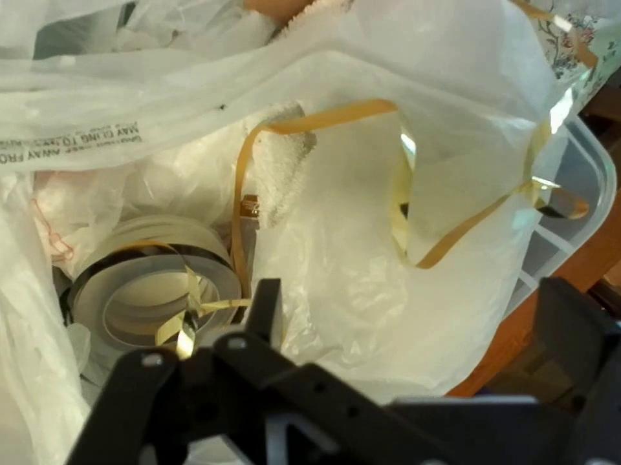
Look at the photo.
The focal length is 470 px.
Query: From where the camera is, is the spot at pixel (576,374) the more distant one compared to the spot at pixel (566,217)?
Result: nope
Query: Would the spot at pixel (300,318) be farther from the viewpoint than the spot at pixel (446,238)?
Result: yep
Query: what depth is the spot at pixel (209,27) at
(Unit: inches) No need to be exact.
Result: 8
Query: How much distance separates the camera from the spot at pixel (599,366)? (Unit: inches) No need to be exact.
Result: 5
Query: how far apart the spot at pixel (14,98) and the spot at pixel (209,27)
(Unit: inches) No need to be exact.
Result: 4
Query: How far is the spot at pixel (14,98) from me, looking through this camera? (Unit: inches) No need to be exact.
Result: 6
